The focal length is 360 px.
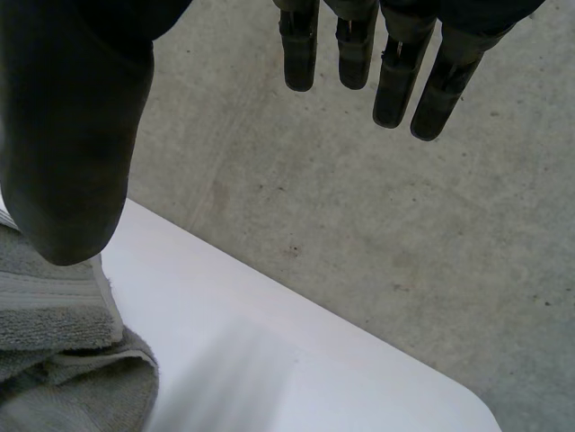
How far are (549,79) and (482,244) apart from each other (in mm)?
281

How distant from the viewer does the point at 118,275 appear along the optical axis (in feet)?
1.712

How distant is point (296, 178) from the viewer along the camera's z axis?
660 mm

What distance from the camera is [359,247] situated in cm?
65.9

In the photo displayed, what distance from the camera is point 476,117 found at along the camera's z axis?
1.910ft

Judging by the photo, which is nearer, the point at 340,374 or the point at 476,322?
the point at 340,374

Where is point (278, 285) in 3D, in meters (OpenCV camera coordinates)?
(-0.012, 0.140, 0.686)

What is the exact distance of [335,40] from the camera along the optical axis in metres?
0.606

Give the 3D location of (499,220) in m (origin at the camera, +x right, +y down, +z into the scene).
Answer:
(0.369, 0.012, 0.602)

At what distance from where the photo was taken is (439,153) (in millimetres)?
603

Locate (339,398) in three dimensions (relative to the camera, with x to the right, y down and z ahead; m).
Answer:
(0.069, 0.234, 0.445)

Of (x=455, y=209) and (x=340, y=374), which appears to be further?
(x=455, y=209)

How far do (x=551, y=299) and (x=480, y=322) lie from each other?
12.1cm

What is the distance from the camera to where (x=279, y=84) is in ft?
2.089

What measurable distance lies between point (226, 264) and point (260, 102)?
0.309 metres

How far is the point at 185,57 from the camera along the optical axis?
0.663m

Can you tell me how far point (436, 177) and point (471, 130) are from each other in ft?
0.307

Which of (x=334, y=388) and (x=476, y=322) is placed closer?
(x=334, y=388)

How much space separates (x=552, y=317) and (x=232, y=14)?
0.777 meters

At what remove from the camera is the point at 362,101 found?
614 mm

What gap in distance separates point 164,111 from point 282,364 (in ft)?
1.685
